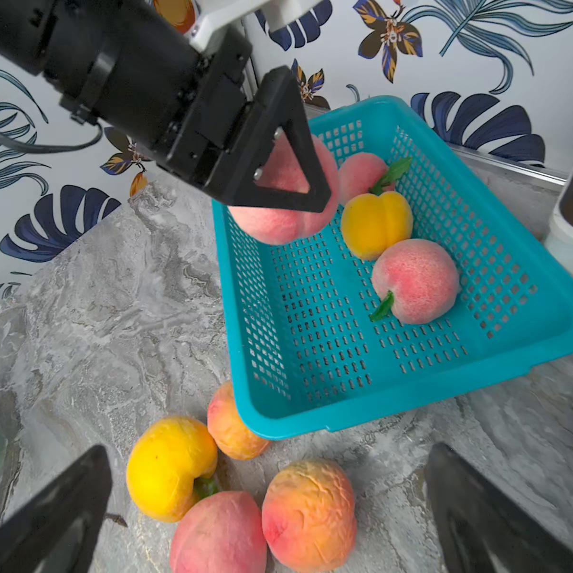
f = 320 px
Question: If the picture were gradually cropped from its left side, which of the orange-yellow peach at pixel (309,504) or the orange-pink peach at pixel (217,544) would survive longer?
Answer: The orange-yellow peach

Question: Scanning the photo from right to left, which object comes up first: the orange-yellow peach at pixel (309,504) or the orange-pink peach at pixel (217,544)?
Answer: The orange-yellow peach

